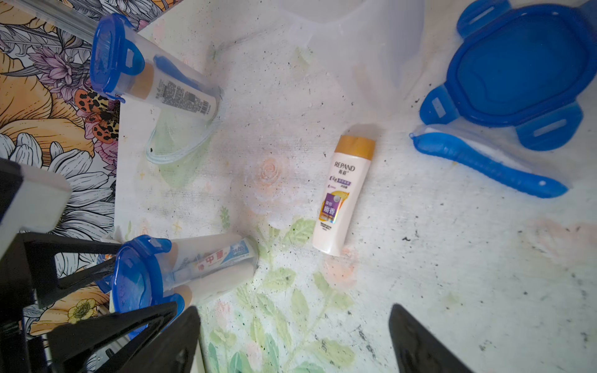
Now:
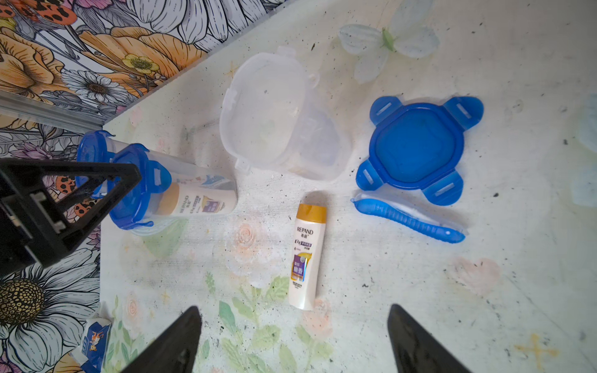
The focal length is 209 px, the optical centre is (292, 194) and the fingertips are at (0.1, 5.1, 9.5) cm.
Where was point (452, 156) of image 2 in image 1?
[575, 82]
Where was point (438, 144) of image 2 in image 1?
[557, 65]
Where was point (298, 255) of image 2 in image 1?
[332, 193]
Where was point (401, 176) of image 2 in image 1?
[488, 107]
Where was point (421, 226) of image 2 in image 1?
[502, 173]
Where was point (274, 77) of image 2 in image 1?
out of view
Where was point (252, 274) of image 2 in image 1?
[271, 213]
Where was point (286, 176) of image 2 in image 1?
[328, 105]
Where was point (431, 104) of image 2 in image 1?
[559, 6]
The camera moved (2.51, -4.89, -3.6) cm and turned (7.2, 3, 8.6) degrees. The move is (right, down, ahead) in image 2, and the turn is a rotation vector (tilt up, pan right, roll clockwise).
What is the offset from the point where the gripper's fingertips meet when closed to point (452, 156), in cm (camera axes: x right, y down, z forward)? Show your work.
In image 1: (575, 82)
Lens distortion: small
Without the rotation = (575, 82) rotated by (-7.2, -3, -8.6) degrees = (515, 85)
Shift in y = 85 - 156 = -71 px
Pixels from centre = 85 - 194 = -109 px
Depth = (focal length * move down - pixels from centre * move ahead) / shift = (209 * (-4.89) - (-109) * (-3.6)) / (-71) = (-1022.01 - 392.4) / (-71) = -1414.41 / (-71) = 19.9 cm
Right of the camera ≈ 15.2 cm
Down from the camera ≈ -3.4 cm
Offset = (right, down, depth) - fingertips = (15.2, -3.4, 19.9) - (0.1, 5.1, 9.5) = (15.1, -8.5, 10.4) cm
Between the fingers? no
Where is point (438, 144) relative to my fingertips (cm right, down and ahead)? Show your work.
In image 1: (557, 65)
Lens distortion: small
Without the rotation = (557, 65) rotated by (-7.2, -3, -8.6) degrees = (496, 73)
Shift in y = 73 - 144 = -71 px
Pixels from centre = 73 - 194 = -121 px
Depth = (focal length * move down - pixels from centre * move ahead) / shift = (209 * (-4.89) - (-121) * (-3.6)) / (-71) = (-1022.01 - 435.6) / (-71) = -1457.61 / (-71) = 20.5 cm
Right of the camera ≈ 14.3 cm
Down from the camera ≈ -4.6 cm
Offset = (right, down, depth) - fingertips = (14.3, -4.6, 20.5) - (0.1, 5.1, 9.5) = (14.2, -9.7, 11.0) cm
Between the fingers? no
